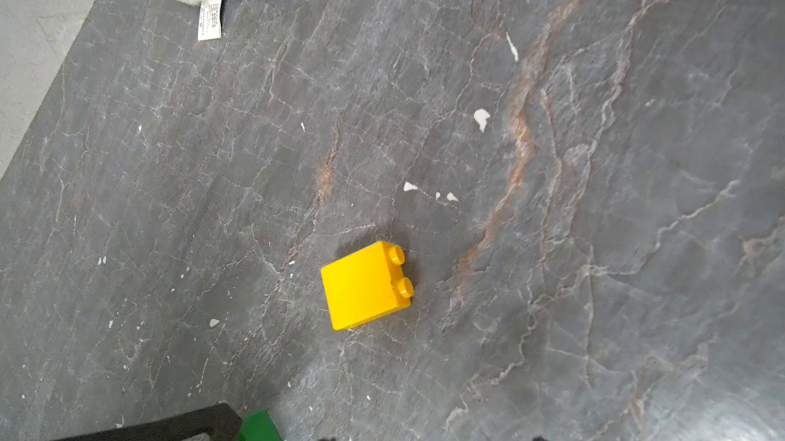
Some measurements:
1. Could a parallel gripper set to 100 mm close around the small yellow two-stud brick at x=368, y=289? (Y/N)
Y
